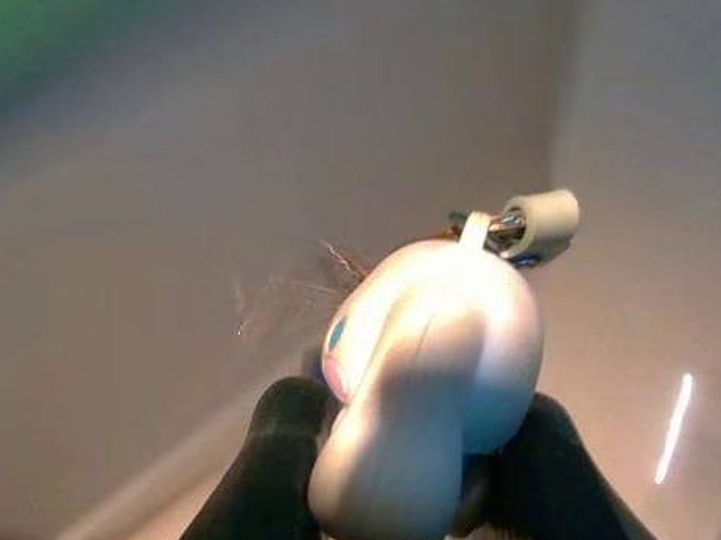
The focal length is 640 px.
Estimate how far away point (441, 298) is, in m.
0.072
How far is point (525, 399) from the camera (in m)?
0.075
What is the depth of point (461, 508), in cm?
7.7
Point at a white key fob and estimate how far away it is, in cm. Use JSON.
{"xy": [427, 375], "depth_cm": 6.9}
